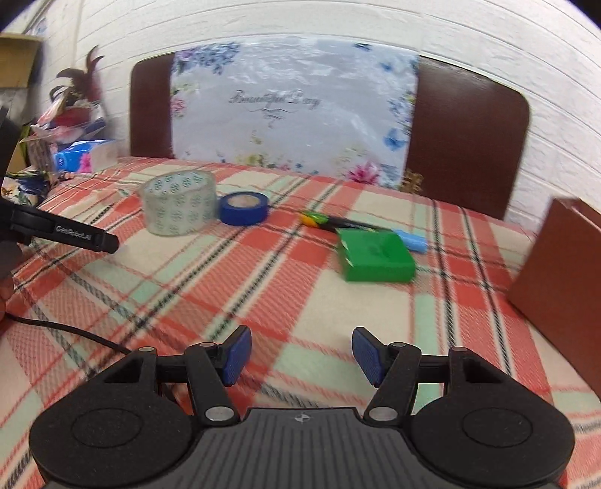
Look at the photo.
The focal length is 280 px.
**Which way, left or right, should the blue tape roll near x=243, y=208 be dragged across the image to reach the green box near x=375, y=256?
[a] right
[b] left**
a

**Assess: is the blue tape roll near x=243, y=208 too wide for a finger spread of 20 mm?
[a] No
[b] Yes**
b

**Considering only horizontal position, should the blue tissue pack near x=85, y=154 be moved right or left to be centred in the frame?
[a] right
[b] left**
a

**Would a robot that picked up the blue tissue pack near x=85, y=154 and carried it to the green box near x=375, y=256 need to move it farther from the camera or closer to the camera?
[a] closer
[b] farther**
a

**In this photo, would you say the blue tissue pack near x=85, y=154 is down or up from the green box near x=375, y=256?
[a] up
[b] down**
a

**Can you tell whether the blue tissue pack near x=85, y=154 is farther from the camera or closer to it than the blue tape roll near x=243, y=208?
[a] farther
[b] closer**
a

